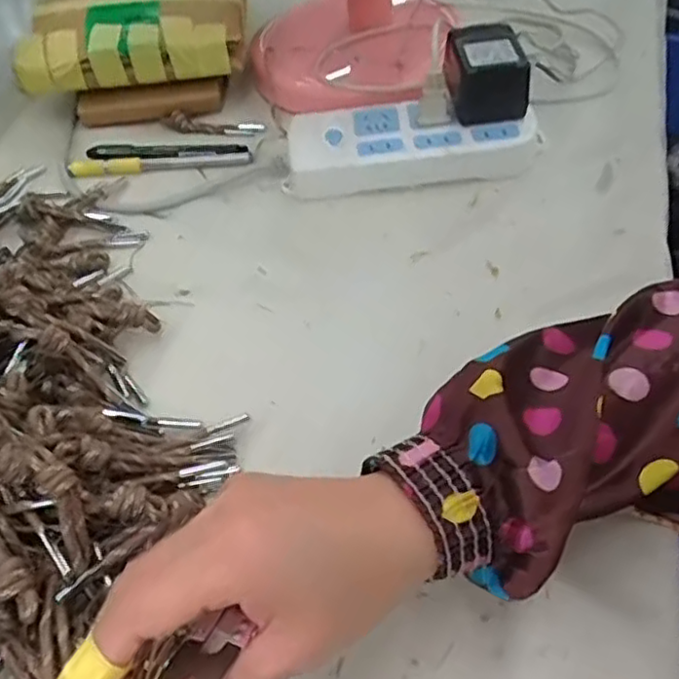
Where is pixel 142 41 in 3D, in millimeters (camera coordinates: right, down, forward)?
(-158, -240, 534)

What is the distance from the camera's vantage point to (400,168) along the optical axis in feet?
1.586

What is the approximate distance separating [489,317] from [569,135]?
0.200 m

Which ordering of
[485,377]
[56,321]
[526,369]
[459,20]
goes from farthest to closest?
[459,20], [56,321], [526,369], [485,377]

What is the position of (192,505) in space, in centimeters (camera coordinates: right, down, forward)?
(-7.4, 8.3, 33.2)

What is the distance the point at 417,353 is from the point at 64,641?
24.0cm

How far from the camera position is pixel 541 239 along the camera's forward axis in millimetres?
444

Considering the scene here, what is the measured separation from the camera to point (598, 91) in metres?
0.543

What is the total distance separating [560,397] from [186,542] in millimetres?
169

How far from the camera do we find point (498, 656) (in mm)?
290

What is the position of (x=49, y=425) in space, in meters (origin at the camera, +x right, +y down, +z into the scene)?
(-0.140, 0.041, 0.320)

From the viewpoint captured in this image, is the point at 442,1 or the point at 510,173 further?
the point at 442,1

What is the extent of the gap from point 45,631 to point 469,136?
40.2 cm

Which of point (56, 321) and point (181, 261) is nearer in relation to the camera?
point (56, 321)

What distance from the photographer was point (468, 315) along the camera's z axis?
1.360ft

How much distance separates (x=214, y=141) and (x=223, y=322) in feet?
0.678

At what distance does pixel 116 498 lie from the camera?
31.0 centimetres

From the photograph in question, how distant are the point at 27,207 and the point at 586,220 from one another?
0.399m

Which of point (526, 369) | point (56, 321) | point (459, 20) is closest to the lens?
point (526, 369)

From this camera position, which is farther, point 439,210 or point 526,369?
point 439,210

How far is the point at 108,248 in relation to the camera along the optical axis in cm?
47.1

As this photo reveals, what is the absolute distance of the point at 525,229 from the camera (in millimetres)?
455

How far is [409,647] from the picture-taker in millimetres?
298
